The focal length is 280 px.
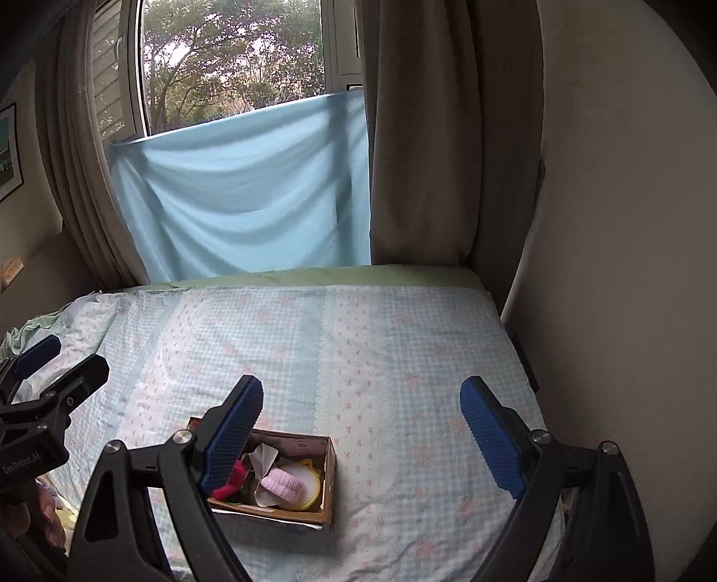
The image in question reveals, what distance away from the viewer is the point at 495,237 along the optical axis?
878 mm

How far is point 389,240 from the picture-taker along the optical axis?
970 mm

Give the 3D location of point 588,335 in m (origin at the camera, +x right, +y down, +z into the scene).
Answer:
(0.605, 0.080, 0.534)

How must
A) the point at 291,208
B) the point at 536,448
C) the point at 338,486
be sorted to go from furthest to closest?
the point at 291,208, the point at 338,486, the point at 536,448

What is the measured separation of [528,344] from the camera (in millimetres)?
855

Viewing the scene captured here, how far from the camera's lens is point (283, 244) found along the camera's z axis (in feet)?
3.92

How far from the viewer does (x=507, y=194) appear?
764 millimetres

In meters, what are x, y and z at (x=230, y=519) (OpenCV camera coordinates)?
(-0.269, 0.448, 0.395)

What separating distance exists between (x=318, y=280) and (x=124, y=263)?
102.9 cm

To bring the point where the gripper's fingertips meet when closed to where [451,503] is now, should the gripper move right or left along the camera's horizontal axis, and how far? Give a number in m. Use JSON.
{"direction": "right", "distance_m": 0.180}

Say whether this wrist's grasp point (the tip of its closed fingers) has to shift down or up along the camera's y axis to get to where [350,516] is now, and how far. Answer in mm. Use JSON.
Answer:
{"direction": "down", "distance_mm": 375}

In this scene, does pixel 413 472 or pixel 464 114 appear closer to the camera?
pixel 413 472

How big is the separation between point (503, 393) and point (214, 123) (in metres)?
1.35

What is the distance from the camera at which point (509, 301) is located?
99.8 cm

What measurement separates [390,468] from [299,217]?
999 mm

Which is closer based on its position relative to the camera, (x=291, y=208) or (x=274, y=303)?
(x=274, y=303)

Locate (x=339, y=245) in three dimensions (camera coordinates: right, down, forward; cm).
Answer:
(-9.2, -27.4, 121.8)

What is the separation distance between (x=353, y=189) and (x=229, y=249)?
649mm

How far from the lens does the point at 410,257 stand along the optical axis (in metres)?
1.00

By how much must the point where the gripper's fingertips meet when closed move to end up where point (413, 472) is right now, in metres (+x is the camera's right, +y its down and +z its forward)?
(0.111, 0.308, 0.353)

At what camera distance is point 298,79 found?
2.454 feet

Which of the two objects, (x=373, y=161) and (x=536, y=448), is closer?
(x=536, y=448)

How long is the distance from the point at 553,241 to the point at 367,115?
69.7 cm

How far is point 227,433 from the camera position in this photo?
0.08 meters

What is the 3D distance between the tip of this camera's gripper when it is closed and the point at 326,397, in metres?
0.54

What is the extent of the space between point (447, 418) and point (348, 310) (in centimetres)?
43.6

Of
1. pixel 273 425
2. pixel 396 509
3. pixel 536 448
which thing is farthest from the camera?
pixel 273 425
